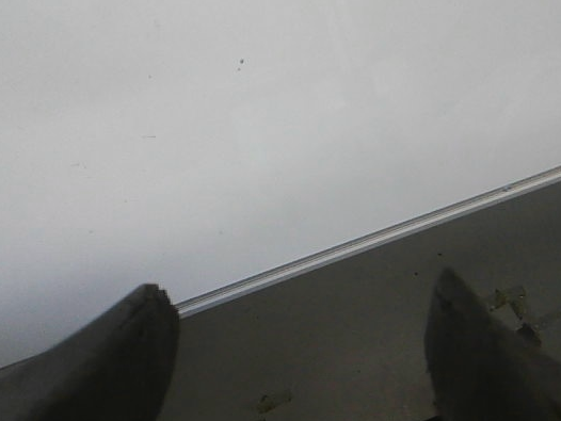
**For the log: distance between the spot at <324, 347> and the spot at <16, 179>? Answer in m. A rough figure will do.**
0.84 metres.

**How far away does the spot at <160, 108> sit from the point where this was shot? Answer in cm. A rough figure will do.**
32 centimetres.

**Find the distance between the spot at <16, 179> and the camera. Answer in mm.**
324 millimetres.

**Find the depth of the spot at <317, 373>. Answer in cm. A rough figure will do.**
106 centimetres.

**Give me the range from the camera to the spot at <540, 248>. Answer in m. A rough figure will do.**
1.12 metres.

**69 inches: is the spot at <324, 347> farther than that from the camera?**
No.

